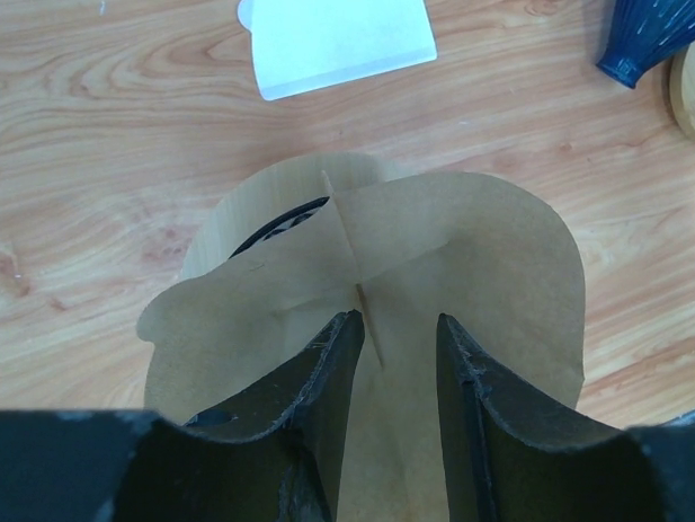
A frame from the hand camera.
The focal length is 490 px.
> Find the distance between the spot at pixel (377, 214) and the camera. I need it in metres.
0.159
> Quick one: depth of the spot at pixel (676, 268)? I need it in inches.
14.7
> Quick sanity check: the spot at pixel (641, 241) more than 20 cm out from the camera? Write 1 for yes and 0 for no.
1
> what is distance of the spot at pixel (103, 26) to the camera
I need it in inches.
11.2
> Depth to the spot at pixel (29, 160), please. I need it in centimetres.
29.2
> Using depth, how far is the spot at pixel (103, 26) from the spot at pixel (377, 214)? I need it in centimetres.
22.4
